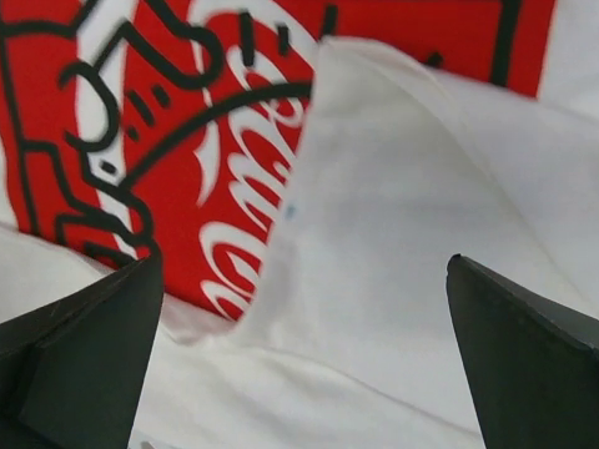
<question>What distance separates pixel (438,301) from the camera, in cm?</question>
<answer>21.1 cm.</answer>
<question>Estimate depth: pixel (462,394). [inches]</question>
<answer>8.8 in.</answer>
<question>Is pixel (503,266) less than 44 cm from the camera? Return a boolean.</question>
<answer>True</answer>
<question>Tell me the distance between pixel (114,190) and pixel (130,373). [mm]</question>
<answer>144 mm.</answer>
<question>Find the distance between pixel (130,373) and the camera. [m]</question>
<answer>0.124 m.</answer>
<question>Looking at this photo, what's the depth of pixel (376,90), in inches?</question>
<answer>7.3 in.</answer>
